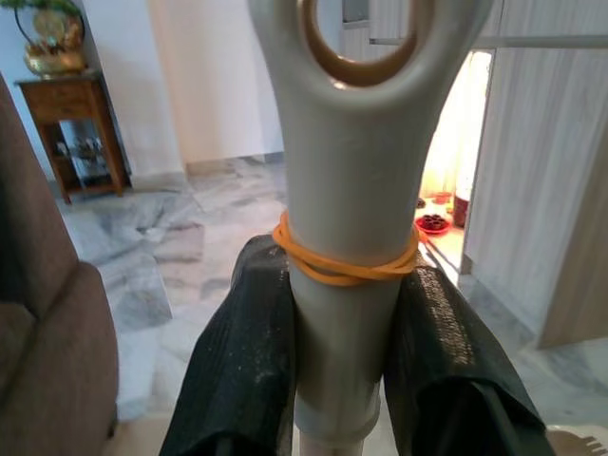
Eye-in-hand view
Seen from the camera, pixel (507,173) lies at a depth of 111.7 cm.
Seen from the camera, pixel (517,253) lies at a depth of 112.6 cm.
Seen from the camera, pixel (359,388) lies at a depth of 8.3 cm.
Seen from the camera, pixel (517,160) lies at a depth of 107.3 cm.
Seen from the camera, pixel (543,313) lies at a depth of 104.3 cm.
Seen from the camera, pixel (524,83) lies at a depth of 101.1 cm.
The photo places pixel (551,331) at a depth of 106.0 cm.
